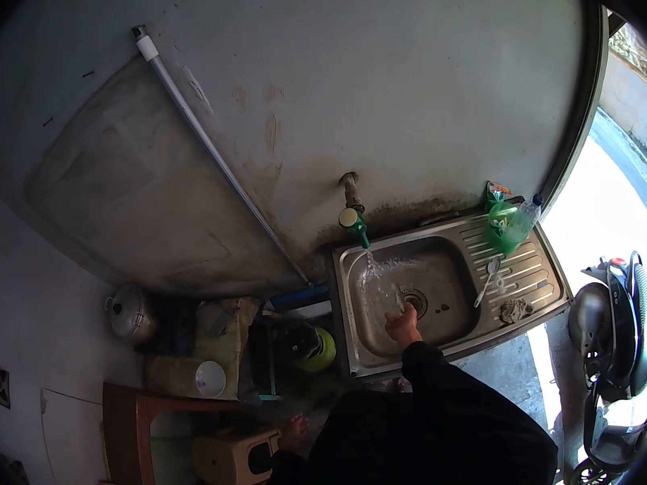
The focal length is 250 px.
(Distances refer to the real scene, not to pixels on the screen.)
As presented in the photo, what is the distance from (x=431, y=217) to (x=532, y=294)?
16.60 inches

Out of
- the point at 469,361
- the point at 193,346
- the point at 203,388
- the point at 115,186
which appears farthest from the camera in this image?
the point at 469,361

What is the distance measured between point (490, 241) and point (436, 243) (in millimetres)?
208

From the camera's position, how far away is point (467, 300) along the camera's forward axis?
0.684 meters

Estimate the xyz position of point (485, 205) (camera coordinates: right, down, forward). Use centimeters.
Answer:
(55.4, -12.6, 71.8)

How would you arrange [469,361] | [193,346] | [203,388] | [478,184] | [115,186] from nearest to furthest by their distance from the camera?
[115,186] → [478,184] → [203,388] → [193,346] → [469,361]

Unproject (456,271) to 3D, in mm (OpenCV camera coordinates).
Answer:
(444, 95, 747)

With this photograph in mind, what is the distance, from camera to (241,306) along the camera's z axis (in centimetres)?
105.9

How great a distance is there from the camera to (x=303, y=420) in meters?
0.585

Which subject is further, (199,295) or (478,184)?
(199,295)

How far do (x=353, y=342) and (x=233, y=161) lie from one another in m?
0.544

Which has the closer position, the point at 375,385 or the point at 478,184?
the point at 478,184

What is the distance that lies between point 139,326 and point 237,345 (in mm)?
444

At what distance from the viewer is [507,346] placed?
3.430 feet

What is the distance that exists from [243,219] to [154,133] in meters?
0.334

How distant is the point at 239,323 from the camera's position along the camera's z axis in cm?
101.9

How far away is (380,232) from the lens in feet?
2.576

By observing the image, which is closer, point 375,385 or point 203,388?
point 203,388

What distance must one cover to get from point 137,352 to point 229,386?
50.0cm

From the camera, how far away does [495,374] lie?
3.217 ft

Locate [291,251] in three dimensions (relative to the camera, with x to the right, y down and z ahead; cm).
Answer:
(-10.3, 2.8, 80.6)

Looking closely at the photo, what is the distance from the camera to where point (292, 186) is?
617mm

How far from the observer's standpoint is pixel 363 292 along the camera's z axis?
2.639 ft
